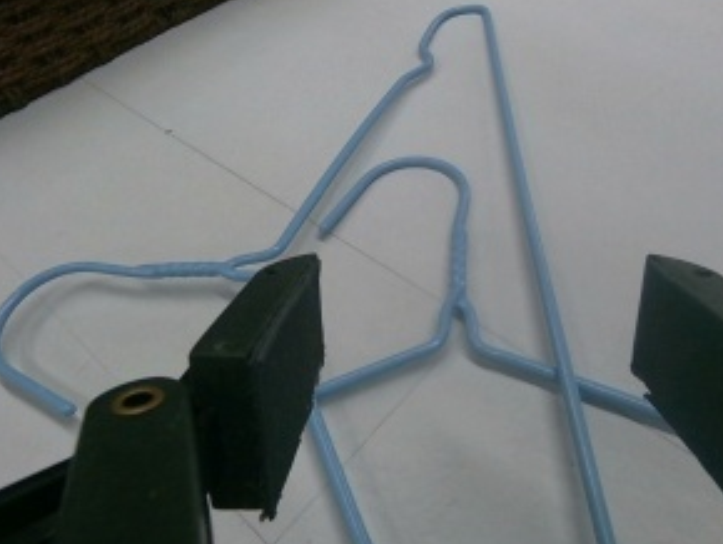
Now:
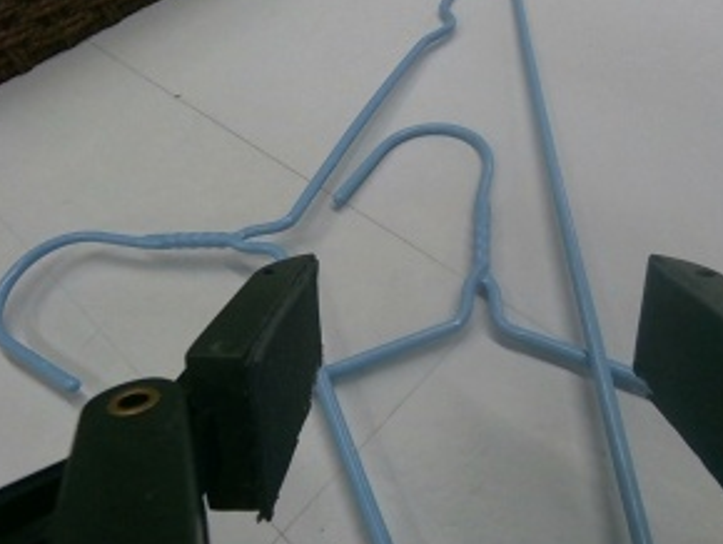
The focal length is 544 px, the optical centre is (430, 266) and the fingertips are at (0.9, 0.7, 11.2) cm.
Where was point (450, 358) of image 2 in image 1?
[429, 377]
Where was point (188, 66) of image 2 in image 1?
[179, 102]
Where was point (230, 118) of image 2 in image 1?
[220, 153]
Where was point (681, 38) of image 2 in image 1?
[644, 75]
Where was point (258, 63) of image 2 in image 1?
[246, 100]
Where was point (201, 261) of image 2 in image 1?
[192, 290]
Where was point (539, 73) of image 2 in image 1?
[512, 109]
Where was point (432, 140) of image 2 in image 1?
[411, 173]
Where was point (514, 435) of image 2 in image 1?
[489, 449]
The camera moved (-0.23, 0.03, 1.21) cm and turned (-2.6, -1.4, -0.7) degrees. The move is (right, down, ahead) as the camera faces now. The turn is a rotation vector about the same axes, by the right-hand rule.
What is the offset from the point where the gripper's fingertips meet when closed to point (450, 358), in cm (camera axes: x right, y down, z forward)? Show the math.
Match in image 1: (429, 377)
Lens distortion: small
Corrected for the turn = (429, 377) rotated by (2.6, 1.4, 0.7) degrees = (441, 352)
Disparity in x = 441 - 450 = -9 px, too small to triangulate
Depth ~ 16.5 cm
Right of the camera = (x - centre x) * depth / focal length = (450 - 430) * 16.5 / 544 = 0.6 cm
Down from the camera = (y - centre y) * depth / focal length = (358 - 266) * 16.5 / 544 = 2.8 cm
From the fingertips = (right, down, depth) - fingertips = (0.6, 2.8, 16.5) - (0.9, 0.7, 11.2) = (-0.3, 2.1, 5.3) cm
Between the fingers? no
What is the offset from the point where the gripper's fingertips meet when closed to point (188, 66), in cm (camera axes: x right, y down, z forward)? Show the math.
Match in image 1: (179, 102)
Lens distortion: small
Corrected for the turn = (179, 102) rotated by (2.6, 1.4, 0.7) degrees = (194, 74)
Disparity in y = 74 - 66 = 8 px, too small to triangulate
Depth ~ 27.7 cm
Right of the camera = (x - centre x) * depth / focal length = (188 - 430) * 27.7 / 544 = -12.3 cm
Down from the camera = (y - centre y) * depth / focal length = (66 - 266) * 27.7 / 544 = -10.2 cm
From the fingertips = (right, down, depth) - fingertips = (-12.3, -10.2, 27.7) - (0.9, 0.7, 11.2) = (-13.2, -10.9, 16.5) cm
Between the fingers? no
